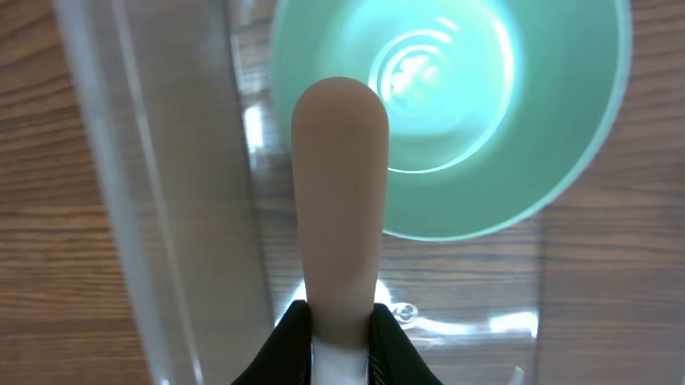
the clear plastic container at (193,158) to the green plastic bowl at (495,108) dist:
15.5 cm
